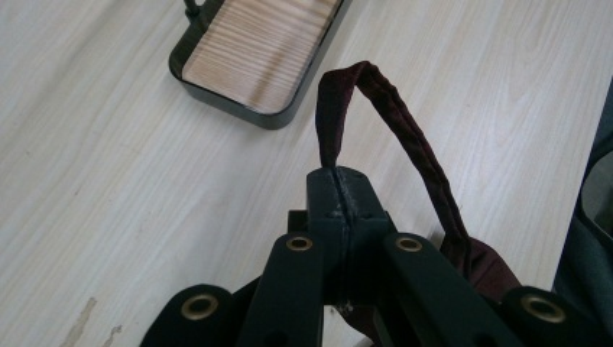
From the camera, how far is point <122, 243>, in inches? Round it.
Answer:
9 in.
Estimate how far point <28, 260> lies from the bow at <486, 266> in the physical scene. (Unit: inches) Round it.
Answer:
approx 13 in
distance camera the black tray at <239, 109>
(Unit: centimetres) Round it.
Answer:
The black tray at <239, 109> sits about 23 cm away.
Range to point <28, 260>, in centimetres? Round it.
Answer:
The camera is 22 cm from point <28, 260>.
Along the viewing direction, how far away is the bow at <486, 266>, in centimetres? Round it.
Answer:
Roughly 22 cm.
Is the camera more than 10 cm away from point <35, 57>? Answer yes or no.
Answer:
Yes.
